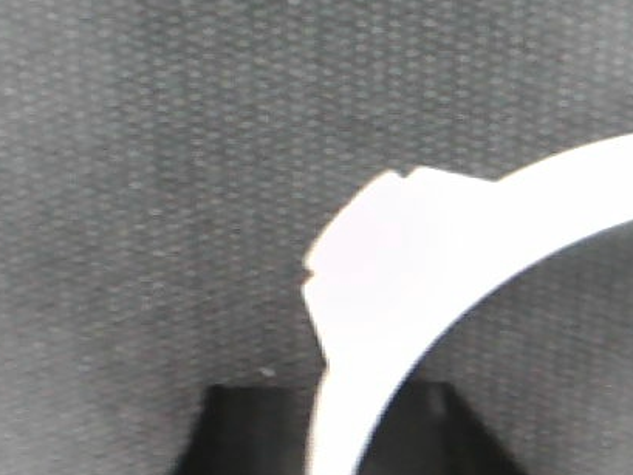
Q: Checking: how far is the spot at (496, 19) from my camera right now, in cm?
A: Around 11.0 centimeters.
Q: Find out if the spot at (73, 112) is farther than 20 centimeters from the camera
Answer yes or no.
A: No.
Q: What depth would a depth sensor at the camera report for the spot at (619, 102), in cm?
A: Around 11.1 centimeters.
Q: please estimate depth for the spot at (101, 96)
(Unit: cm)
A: Around 11.7 centimeters.
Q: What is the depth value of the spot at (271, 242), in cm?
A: Around 12.1 centimeters.
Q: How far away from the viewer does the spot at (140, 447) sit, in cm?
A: Around 13.2 centimeters.
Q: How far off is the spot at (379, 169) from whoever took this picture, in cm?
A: Around 11.7 centimeters.
